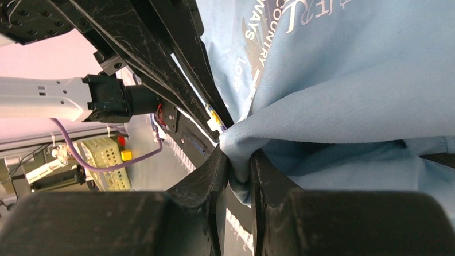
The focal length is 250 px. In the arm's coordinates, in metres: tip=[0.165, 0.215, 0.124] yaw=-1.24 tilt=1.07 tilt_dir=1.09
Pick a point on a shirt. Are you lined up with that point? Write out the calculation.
Shirt: at (298, 104)
Where the gripper would land, going straight down: (339, 123)
Gap right in the picture ~ 0.044 m (measured parallel to the ground, though from here the point appears left of the landing spot)
Gap up in the picture ~ 0.030 m
Picture right, in the arm's axes = (cos(yaw), sin(yaw)) = (cos(-1.24), sin(-1.24)) = (0.325, -0.946)
Picture up, in the arm's axes = (-sin(yaw), cos(yaw)) = (0.946, 0.325)
Move = gap right * picture right + gap up * picture up = 0.044 * (0.325, -0.946) + 0.030 * (0.946, 0.325) = (0.043, -0.032) m
New position = tip + move = (0.165, 0.215) + (0.043, -0.032) = (0.208, 0.183) m
Length of the move = sqrt(0.043**2 + (-0.032)**2) = 0.054 m
Lined up (within 0.02 m)? 0.054 >= 0.02, so no
